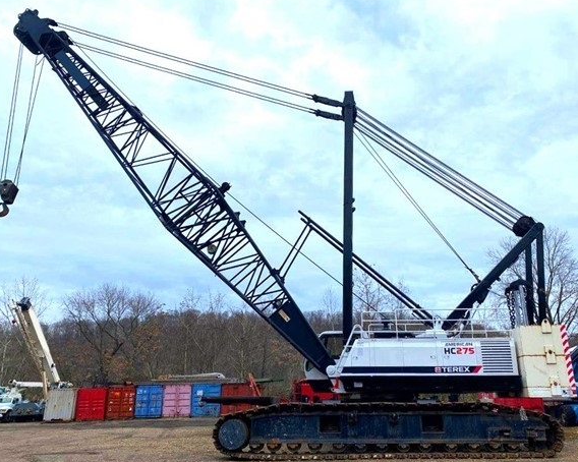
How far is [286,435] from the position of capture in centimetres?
1125

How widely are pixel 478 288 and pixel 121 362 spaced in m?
40.8

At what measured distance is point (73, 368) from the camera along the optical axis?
164 ft

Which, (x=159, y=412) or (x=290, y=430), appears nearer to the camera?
(x=290, y=430)

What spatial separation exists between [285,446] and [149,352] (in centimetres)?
4051

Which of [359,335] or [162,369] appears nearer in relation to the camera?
[359,335]

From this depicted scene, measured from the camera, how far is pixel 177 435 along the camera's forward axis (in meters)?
17.5

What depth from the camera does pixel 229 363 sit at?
49855 millimetres

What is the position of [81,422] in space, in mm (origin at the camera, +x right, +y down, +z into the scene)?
(-10515, 9739, 27633)

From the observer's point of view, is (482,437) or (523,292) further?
(523,292)

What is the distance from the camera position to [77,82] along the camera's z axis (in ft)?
50.0

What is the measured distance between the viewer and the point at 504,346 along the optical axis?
1188cm

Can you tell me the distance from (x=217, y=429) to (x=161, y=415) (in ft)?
65.5

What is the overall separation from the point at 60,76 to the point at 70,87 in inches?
18.4

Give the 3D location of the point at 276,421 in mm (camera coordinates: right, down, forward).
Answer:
(-264, 3950, 11290)

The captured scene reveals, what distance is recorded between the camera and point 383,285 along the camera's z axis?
14261 millimetres

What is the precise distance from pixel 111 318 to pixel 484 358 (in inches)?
1775

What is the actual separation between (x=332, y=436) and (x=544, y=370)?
185 inches

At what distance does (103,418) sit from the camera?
95.8 feet

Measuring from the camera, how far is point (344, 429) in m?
11.3

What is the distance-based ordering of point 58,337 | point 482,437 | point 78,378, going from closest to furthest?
point 482,437 → point 78,378 → point 58,337

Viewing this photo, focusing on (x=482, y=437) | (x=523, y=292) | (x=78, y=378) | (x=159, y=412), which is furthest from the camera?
(x=78, y=378)

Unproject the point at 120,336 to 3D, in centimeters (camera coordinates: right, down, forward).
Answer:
(-1596, 998, 5153)
